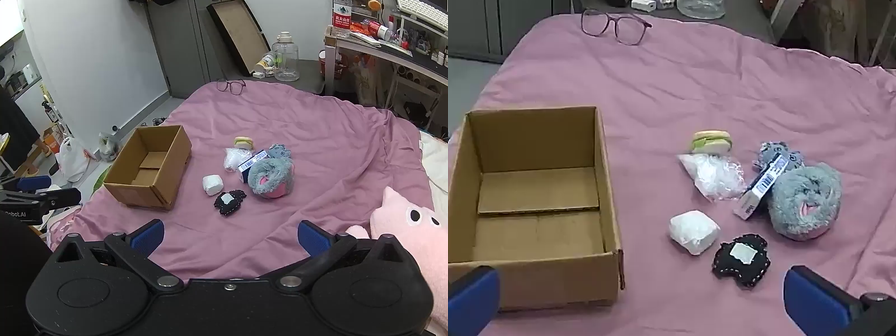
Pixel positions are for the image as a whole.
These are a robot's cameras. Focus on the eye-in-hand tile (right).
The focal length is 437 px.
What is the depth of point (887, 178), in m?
0.57
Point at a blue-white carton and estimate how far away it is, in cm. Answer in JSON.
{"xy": [762, 185], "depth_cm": 47.1}
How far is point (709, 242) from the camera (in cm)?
46.6
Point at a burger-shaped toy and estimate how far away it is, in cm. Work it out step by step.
Position in the image: (711, 141)
Edges: (691, 141), (732, 143)
Size in the image = √((732 - 691)² + (143 - 141)²) = 41 px
True size ≈ 5.3 cm
Depth = focal length · true size / size in the image = 437 · 5.3 / 41 = 56.5 cm
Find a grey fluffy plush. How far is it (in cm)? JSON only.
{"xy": [805, 203], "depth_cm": 45.6}
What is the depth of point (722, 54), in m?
0.77
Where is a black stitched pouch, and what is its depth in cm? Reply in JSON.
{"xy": [740, 259], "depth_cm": 44.1}
